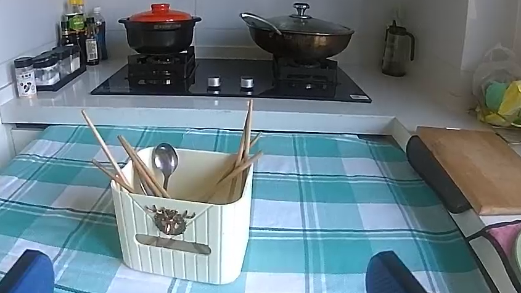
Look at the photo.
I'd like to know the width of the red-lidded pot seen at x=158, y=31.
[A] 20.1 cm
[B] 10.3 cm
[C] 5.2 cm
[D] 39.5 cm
[A] 20.1 cm
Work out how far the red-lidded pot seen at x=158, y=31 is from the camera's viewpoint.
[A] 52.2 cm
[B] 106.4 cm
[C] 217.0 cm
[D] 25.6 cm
[B] 106.4 cm
